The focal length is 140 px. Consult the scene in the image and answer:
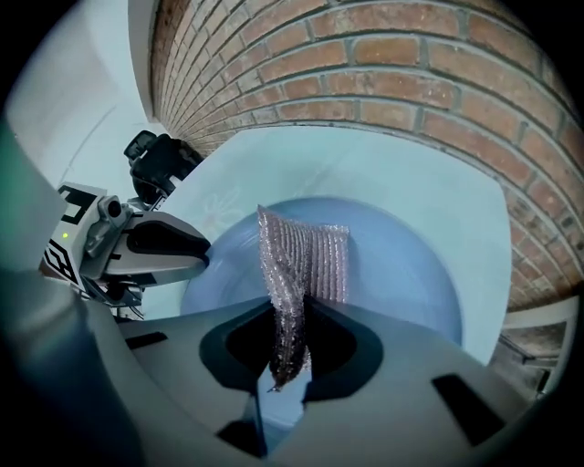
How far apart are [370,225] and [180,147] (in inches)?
69.62

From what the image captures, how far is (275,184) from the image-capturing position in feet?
0.71

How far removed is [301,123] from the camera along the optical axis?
1.043 ft

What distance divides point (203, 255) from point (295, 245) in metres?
0.11

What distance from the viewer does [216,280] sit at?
138 millimetres

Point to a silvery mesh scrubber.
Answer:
(301, 261)

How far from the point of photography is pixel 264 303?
0.269 feet

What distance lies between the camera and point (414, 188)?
0.14 meters

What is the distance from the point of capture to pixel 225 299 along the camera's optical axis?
13.4cm

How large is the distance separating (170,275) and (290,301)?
0.12 metres

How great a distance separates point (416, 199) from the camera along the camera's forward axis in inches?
5.07

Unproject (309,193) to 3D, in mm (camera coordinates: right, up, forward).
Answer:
(22, 50, 183)

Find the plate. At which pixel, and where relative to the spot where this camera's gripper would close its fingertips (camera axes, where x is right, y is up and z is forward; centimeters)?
(411,264), offset (9.7, 2.7, -2.2)

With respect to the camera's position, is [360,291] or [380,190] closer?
[360,291]

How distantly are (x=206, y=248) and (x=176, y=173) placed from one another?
153.8 cm

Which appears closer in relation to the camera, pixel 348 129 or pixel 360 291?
pixel 360 291

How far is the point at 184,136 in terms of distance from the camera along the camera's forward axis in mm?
1087

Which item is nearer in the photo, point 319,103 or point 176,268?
point 176,268

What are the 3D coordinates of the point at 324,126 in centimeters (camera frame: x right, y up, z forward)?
(7.4, 24.9, 28.0)
